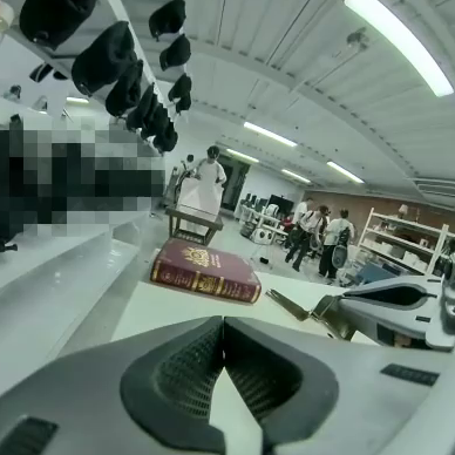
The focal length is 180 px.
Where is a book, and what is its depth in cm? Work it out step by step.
Location: (183, 265)
Edge pixels: (156, 258), (259, 283)
Apparent span = sqrt((259 - 156)^2 + (283 - 258)^2) = 106 px
Physical span ≈ 21.3 cm
Distance from the camera = focal length * physical span / apparent span = 180 * 21.3 / 106 = 36.2 cm
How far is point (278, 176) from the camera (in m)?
4.874
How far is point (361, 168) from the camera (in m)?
3.843
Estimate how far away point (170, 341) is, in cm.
7.4
